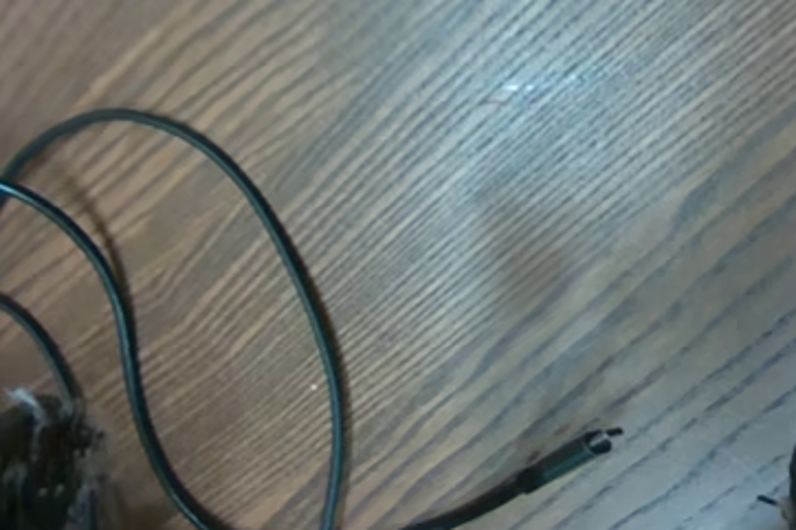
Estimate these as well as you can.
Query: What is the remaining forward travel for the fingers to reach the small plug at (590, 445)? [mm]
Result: Approx. 100 mm.
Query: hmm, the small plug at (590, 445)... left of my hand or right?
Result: From what I can see, right.
